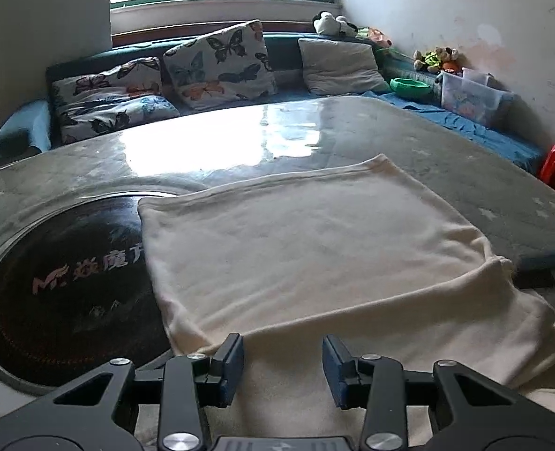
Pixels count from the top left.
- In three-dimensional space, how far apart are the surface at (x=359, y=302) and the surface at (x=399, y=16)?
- around 2.65 meters
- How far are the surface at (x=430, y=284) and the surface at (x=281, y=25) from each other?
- around 2.48 meters
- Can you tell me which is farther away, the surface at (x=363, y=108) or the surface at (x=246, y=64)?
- the surface at (x=246, y=64)
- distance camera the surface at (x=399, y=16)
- around 2.12 meters
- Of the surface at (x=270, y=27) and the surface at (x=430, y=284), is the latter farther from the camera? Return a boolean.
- false
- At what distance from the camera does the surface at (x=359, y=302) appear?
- around 0.21 meters
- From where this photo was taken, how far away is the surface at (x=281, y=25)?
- around 2.21 meters
